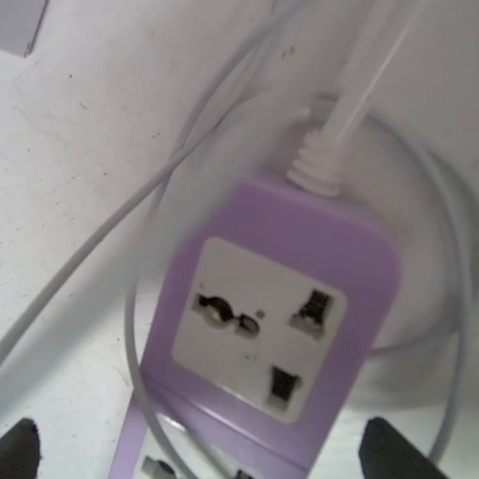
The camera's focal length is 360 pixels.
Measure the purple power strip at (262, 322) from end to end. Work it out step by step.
True size ≈ 6.7 cm
Edges: (204, 441), (323, 198)
Size in pixels = √((323 − 204)² + (441 − 198)²) = 271 px
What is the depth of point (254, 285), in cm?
8.5
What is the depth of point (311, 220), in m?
0.078
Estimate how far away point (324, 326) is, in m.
0.081
